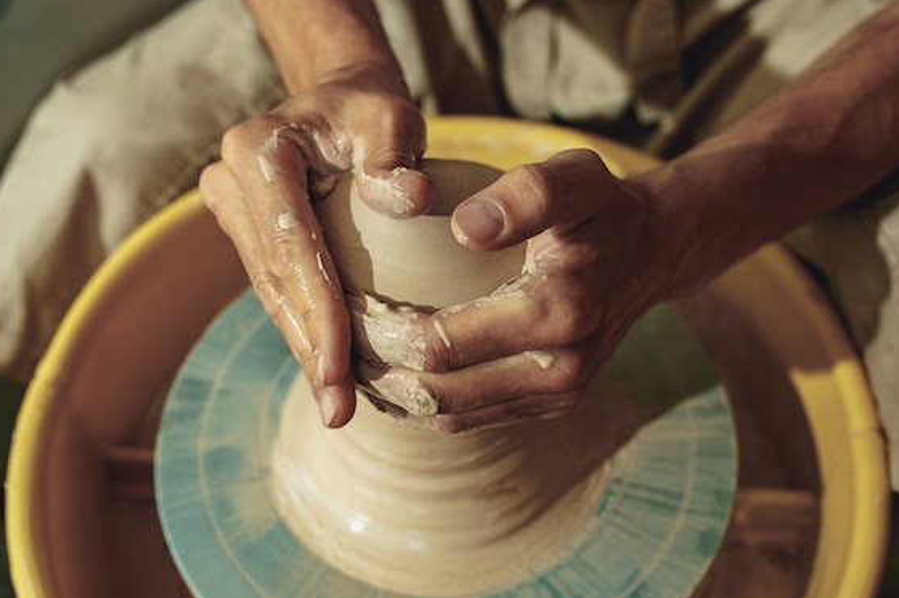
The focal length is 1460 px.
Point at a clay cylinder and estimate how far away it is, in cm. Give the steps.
Pixel: (414, 244)
Endpoints: (326, 236), (524, 252)
Size in pixels = √((524 − 326)² + (252 − 236)²) = 199 px
Physical size ≈ 8.5 cm
Depth = focal length × physical size / size in pixels = 1460 × 8.5 / 199 = 62.4 cm
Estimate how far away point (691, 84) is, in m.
0.940
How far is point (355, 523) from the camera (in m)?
0.717
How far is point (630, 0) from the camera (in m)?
0.927
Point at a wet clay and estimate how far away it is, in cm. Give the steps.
Pixel: (406, 465)
Endpoints: (423, 167), (455, 593)
Size in pixels = √((455 − 423)² + (593 − 167)²) = 427 px
Physical size ≈ 20.8 cm
Depth = focal length × physical size / size in pixels = 1460 × 20.8 / 427 = 71.1 cm
